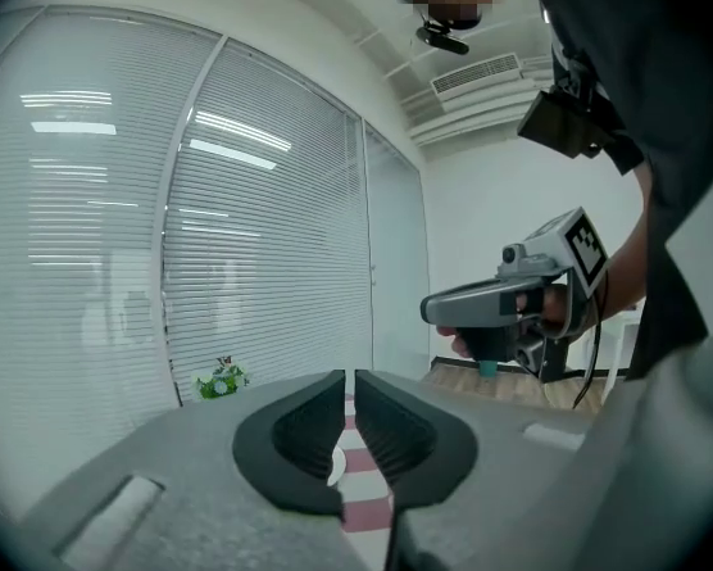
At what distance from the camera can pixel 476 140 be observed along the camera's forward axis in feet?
5.92

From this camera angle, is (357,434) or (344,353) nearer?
(357,434)

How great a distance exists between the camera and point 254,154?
67.6cm

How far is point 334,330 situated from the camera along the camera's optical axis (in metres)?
1.01

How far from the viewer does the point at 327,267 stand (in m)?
0.99

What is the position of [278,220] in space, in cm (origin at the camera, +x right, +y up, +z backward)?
(-33.7, 28.4, -78.0)

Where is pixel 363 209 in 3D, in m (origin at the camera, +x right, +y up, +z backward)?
(0.048, 0.500, -1.223)

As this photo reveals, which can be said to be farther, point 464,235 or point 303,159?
point 464,235

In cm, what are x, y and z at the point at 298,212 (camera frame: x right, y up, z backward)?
(-27.4, 34.4, -85.2)

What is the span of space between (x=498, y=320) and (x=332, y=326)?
926 mm

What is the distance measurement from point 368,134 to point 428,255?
1.38 m

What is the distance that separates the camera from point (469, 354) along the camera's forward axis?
0.16 metres

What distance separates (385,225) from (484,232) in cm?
121.3

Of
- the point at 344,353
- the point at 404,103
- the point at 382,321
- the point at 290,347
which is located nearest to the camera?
the point at 290,347

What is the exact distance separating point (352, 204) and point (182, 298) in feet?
3.28

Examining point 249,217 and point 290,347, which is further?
point 290,347

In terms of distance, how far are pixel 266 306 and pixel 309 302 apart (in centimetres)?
21.7

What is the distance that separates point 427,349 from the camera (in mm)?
2024

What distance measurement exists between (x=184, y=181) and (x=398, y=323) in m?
1.54

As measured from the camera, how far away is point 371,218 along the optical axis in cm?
128.2

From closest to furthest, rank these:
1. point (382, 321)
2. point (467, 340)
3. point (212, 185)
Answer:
point (467, 340) < point (212, 185) < point (382, 321)

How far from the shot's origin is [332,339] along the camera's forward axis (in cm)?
100.0

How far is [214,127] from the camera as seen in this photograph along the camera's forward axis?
1.735 feet
